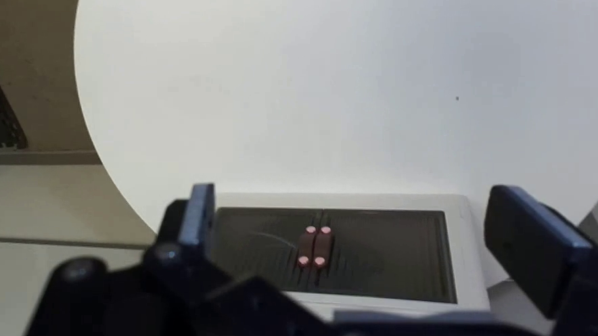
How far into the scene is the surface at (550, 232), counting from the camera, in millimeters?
Estimated at 136 millimeters.
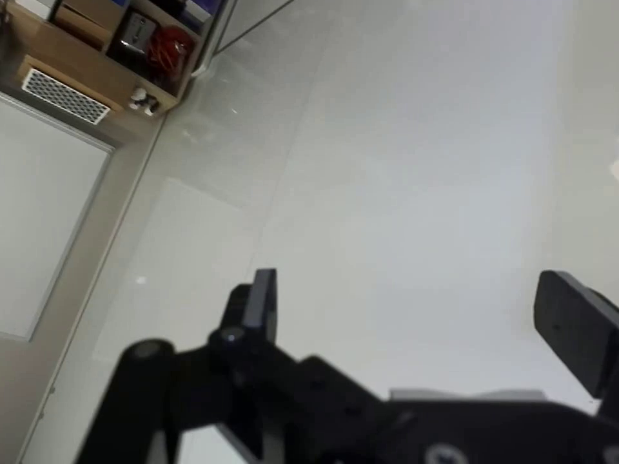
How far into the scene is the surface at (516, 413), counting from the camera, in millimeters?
Estimated at 92 millimeters.
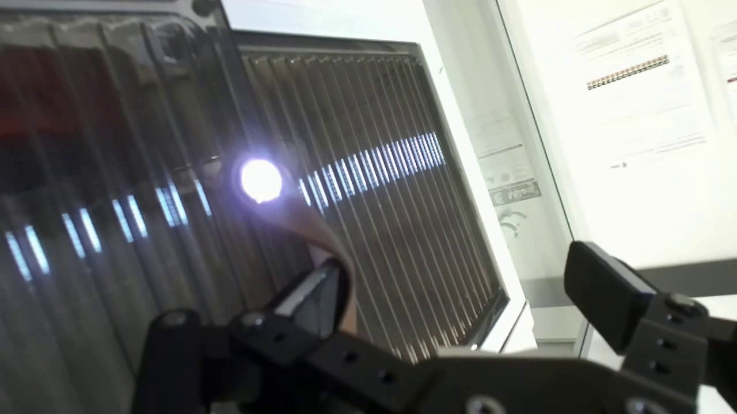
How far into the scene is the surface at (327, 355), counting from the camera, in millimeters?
Estimated at 93 millimeters.
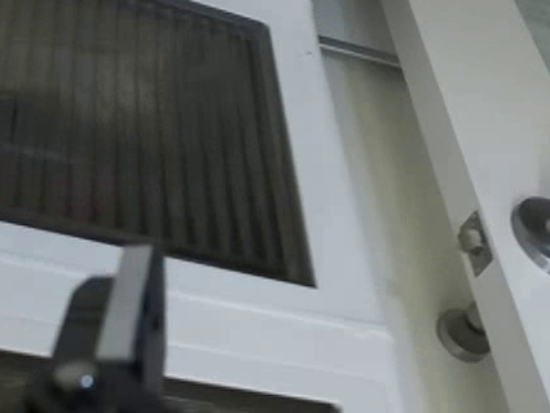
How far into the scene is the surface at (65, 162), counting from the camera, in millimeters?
Estimated at 426 millimeters.
